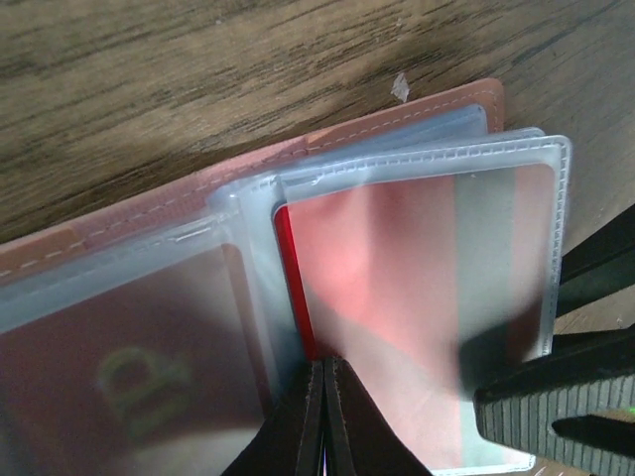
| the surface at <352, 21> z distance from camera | 7.6 centimetres |
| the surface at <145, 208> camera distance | 6.6 centimetres |
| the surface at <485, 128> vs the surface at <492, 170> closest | The surface at <492, 170> |
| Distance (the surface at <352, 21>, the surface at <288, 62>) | 1.6 centimetres |
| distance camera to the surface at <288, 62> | 7.2 centimetres |
